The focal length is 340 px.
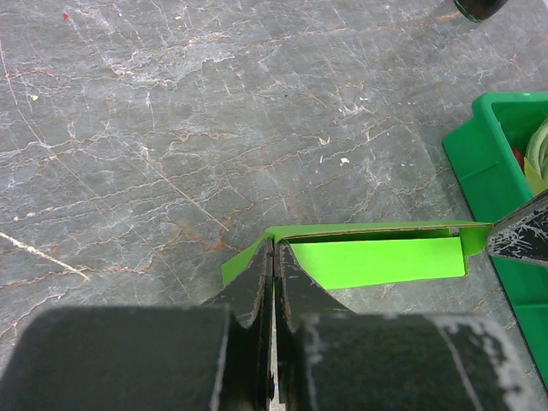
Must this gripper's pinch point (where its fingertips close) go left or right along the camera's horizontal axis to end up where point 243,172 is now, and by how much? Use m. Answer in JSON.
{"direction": "left", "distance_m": 0.024}

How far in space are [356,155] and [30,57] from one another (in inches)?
9.94

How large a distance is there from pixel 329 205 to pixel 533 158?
204mm

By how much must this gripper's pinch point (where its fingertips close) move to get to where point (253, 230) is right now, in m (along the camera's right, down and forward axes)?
(-0.016, -0.002, 0.091)

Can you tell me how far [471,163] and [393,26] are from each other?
0.18m

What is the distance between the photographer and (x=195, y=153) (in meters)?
0.24

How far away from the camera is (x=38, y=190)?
0.652ft

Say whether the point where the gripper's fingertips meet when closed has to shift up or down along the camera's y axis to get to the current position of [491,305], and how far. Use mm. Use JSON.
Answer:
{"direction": "down", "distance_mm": 70}

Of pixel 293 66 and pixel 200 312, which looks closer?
pixel 200 312

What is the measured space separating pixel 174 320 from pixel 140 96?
244 millimetres

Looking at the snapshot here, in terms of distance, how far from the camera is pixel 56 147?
0.688ft

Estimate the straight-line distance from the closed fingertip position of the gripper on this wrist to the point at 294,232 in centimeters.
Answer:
1.6

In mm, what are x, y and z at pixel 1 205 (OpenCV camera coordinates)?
(-158, 0, 189)

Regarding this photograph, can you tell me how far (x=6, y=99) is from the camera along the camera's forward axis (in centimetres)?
20.8

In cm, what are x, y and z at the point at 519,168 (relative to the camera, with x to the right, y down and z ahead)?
(19.8, -3.1, 27.4)

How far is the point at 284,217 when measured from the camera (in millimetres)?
253

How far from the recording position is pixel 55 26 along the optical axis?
0.23m

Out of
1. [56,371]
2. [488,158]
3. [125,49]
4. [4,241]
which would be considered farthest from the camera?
[488,158]

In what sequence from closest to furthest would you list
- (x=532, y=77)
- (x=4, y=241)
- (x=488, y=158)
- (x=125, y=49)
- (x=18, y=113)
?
(x=4, y=241) → (x=18, y=113) → (x=125, y=49) → (x=488, y=158) → (x=532, y=77)

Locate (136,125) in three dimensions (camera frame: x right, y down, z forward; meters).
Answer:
(-0.100, -0.056, 0.233)

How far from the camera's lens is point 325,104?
30.4 cm

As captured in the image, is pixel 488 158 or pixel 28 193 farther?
pixel 488 158

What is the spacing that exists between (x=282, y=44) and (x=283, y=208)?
0.526ft

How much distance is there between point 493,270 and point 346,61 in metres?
0.25

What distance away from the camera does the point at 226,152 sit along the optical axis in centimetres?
25.2

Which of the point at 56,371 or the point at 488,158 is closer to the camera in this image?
the point at 56,371

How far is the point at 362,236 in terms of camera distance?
0.562ft
